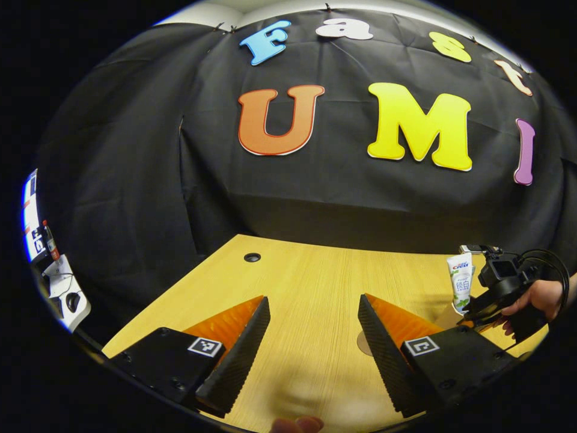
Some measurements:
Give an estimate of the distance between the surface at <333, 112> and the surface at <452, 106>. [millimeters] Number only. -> 389
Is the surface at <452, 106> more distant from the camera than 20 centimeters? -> Yes
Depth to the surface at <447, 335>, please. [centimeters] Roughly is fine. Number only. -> 5
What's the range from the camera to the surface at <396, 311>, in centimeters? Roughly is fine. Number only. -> 9
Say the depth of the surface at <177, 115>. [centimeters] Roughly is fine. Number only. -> 55
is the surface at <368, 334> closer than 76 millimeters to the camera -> No
